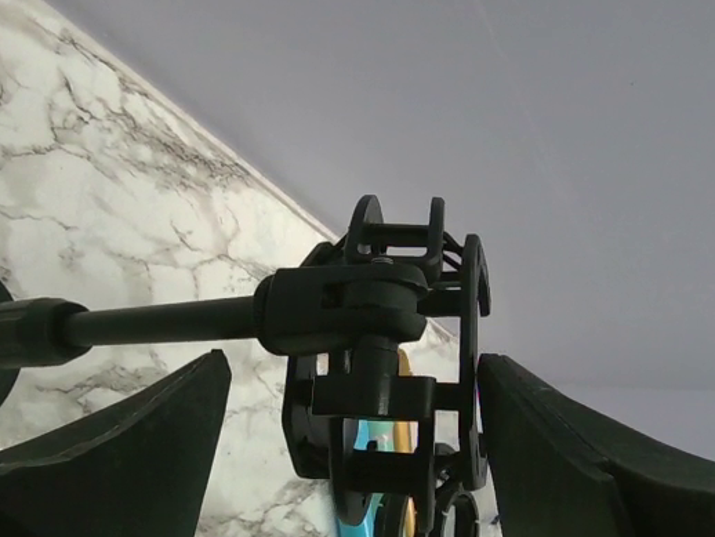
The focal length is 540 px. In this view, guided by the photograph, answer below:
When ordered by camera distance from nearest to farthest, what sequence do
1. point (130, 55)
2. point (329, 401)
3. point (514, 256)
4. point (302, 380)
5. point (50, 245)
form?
point (329, 401) → point (302, 380) → point (50, 245) → point (130, 55) → point (514, 256)

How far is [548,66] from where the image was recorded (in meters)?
0.348

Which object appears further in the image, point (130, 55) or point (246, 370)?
point (246, 370)

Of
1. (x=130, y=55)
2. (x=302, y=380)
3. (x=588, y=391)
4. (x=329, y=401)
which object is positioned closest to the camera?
(x=329, y=401)

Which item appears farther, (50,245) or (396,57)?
(396,57)

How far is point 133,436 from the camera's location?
0.091 metres

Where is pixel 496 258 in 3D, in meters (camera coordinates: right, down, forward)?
(0.153, -0.010, 0.593)

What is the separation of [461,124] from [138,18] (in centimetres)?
23.2

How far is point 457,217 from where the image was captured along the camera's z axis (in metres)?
0.529

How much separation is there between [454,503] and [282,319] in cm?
23.8

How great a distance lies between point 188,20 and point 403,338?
319 millimetres

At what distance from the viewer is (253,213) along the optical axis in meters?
0.483

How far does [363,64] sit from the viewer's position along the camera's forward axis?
37.1 cm

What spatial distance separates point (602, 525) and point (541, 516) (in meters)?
0.027

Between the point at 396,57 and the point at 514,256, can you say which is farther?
the point at 514,256

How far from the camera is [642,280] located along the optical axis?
1.933 ft

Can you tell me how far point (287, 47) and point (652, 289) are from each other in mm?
482

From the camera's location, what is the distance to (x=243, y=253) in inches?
18.39

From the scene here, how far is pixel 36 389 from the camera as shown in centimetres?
31.3

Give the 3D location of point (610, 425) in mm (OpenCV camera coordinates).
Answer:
(44, 27, 90)

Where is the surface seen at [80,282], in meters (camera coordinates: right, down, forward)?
(-0.173, 0.009, 0.343)

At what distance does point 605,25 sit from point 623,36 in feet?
0.047

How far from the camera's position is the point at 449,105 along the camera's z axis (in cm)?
39.4
